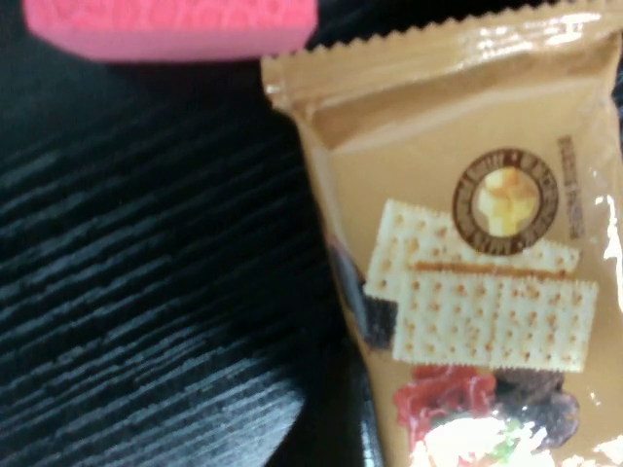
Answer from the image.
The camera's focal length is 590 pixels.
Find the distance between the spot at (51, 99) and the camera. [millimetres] approximately 111 mm
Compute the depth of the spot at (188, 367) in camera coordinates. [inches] approximately 4.8 in
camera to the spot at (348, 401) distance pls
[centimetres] approximately 8.8 cm
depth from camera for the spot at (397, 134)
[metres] approximately 0.097 m
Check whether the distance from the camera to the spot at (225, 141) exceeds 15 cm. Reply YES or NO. NO
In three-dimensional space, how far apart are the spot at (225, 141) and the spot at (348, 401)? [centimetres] approximately 5.5 cm
